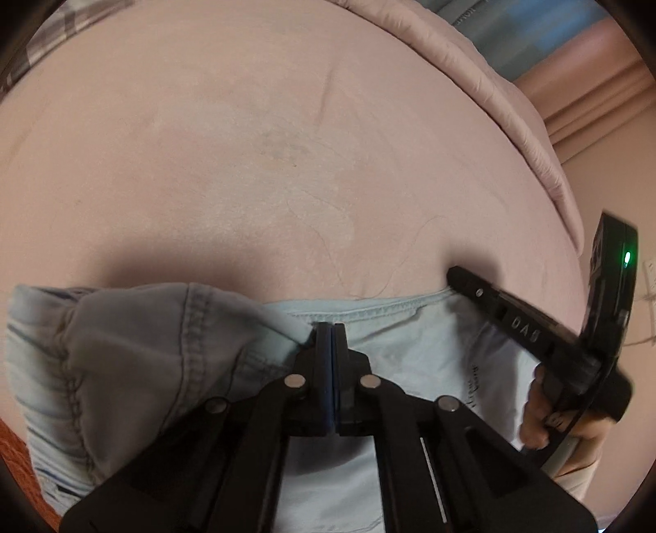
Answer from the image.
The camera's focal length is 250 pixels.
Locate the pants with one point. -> [171, 361]
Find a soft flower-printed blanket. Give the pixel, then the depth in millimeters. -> I can't tell, because I don't see any soft flower-printed blanket.
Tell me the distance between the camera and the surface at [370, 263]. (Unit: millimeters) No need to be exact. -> 130 millimeters or so.
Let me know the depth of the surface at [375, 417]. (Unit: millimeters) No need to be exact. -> 64 millimeters or so.
